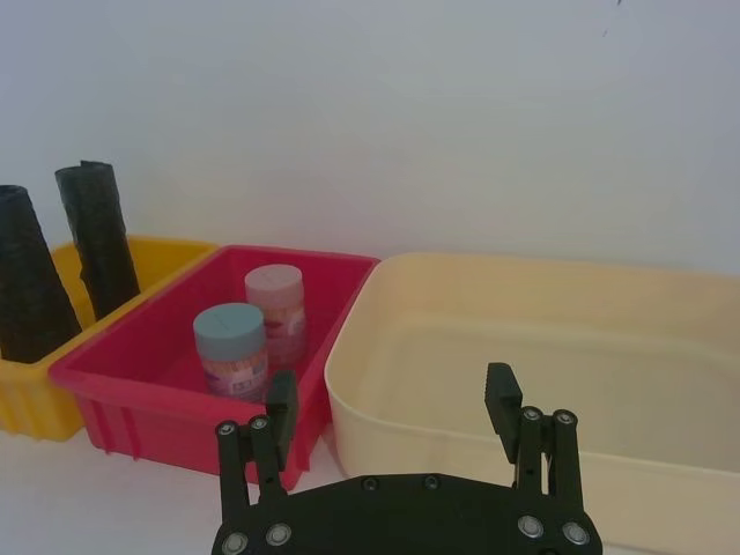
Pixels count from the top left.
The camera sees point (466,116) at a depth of 449 mm.
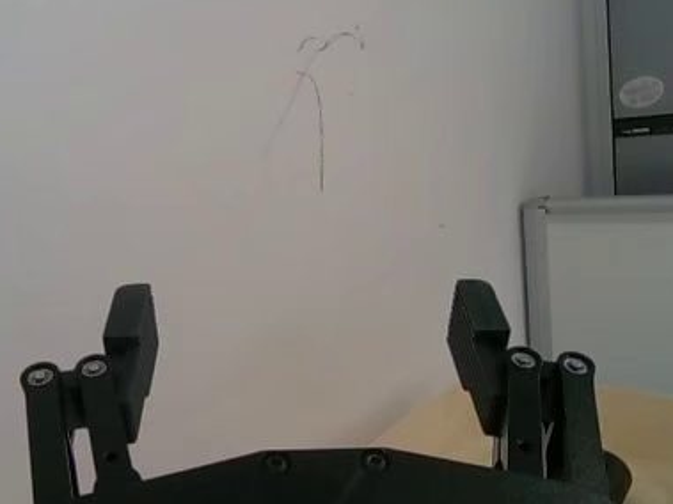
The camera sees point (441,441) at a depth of 782 mm.
